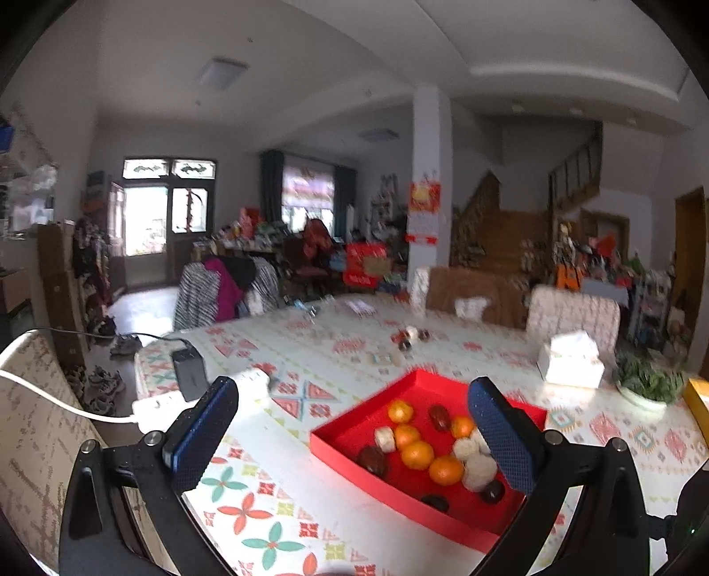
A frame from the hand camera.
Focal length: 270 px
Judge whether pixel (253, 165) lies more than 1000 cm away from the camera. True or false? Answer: false
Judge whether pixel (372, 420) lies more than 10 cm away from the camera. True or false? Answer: true
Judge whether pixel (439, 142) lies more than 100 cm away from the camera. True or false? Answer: true
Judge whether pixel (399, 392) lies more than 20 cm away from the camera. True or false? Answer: true
